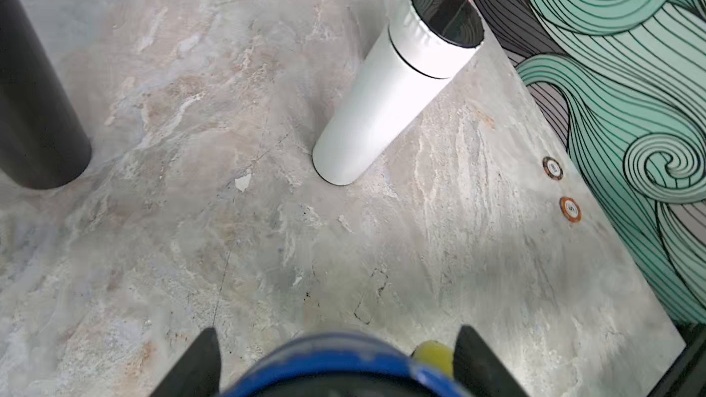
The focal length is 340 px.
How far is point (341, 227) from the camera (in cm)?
38.4
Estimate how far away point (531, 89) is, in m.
0.703
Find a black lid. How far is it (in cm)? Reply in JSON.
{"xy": [445, 9], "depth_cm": 23.4}
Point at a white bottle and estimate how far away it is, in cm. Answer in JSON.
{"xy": [431, 36], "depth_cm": 21.9}
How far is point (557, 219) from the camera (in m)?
0.521
